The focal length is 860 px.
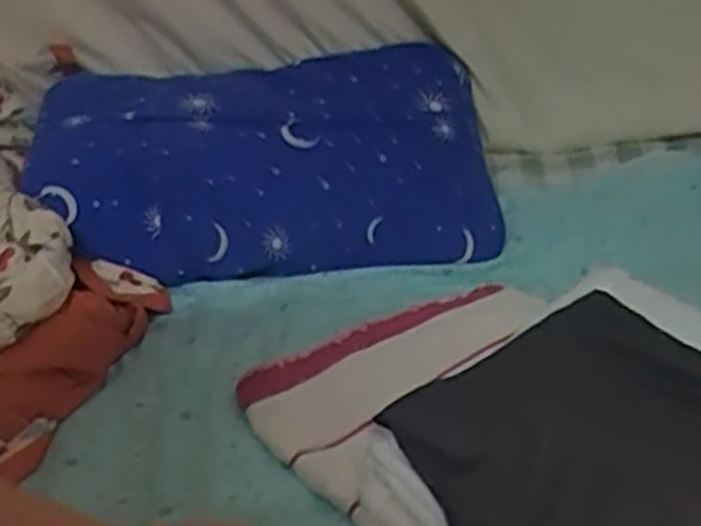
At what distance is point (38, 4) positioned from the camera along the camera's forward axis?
1288 mm

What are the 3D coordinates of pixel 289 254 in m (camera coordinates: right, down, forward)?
(-0.077, -0.011, 1.079)

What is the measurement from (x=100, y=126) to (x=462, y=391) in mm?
609

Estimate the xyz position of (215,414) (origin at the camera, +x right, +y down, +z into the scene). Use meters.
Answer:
(-0.129, 0.145, 0.822)

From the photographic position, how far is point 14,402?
2.738 ft

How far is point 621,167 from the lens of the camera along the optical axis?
129.8cm

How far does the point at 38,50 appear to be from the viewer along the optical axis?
1.28 m

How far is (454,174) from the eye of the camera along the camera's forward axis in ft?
3.81

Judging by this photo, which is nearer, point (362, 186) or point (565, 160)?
point (362, 186)

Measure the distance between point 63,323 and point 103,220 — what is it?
7.34 inches

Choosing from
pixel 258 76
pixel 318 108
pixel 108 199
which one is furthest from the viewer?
pixel 258 76

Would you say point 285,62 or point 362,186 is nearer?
point 362,186

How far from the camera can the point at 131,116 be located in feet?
3.61

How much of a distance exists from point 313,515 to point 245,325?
0.28 meters

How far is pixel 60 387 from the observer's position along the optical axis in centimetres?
84.6

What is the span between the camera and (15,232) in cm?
92.1

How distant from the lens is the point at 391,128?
3.829ft

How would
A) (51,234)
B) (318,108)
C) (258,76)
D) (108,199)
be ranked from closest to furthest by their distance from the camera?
(51,234) < (108,199) < (318,108) < (258,76)

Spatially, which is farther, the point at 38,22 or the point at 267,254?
the point at 38,22

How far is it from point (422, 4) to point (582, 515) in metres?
0.92

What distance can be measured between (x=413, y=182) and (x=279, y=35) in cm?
38.2

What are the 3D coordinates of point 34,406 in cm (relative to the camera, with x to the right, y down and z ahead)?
(-30.6, 13.9, 83.3)

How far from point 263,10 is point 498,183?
449 millimetres
